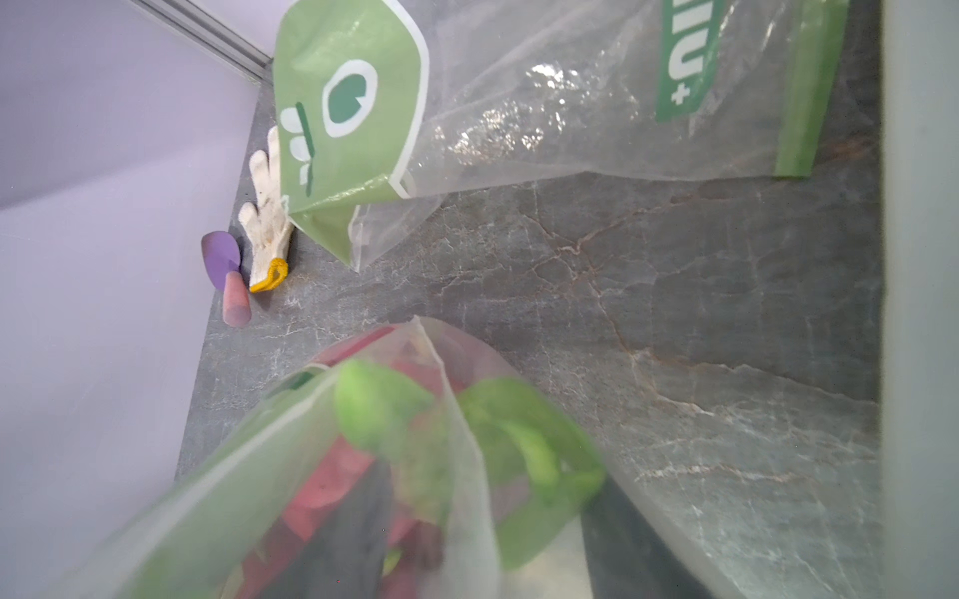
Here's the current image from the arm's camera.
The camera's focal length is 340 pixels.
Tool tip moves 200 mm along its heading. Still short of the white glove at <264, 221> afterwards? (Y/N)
Y.
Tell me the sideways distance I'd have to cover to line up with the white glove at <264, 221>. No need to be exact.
0.27 m left.
